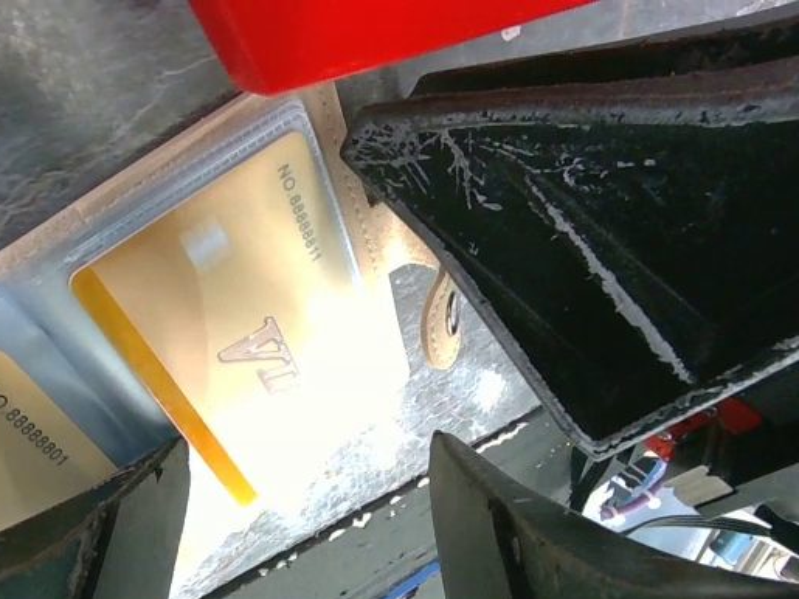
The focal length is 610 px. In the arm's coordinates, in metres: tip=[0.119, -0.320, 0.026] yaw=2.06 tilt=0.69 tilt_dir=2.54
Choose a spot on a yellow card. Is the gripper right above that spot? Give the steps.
Yellow card: at (235, 303)
Spot straight below the gripper: (261, 417)
Error right in the image ≈ -0.006 m
Error up in the image ≈ 0.036 m
Image right, in the arm's axes = (cos(yaw), sin(yaw)) = (cos(2.06), sin(2.06)) = (-0.470, 0.883)
Image up, in the arm's axes = (-sin(yaw), cos(yaw)) = (-0.883, -0.470)
Move = error right · image right + error up · image up = -0.006 · (-0.470, 0.883) + 0.036 · (-0.883, -0.470) = (-0.029, -0.022) m
Goal = tip + move = (0.119, -0.320) + (-0.029, -0.022) = (0.090, -0.342) m
Distance to move = √((-0.029)² + (-0.022)²) = 0.036 m
Lined up (within 0.02 m)? 0.036 ≥ 0.02, so no
